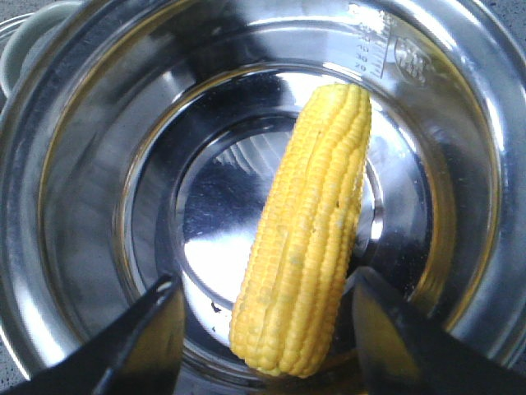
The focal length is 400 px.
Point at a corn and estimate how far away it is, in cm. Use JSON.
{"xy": [288, 304], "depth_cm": 18.1}
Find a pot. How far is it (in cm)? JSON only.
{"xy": [146, 129], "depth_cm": 25.1}
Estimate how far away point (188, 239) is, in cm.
25.6
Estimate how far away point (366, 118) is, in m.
0.217
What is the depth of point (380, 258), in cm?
22.7
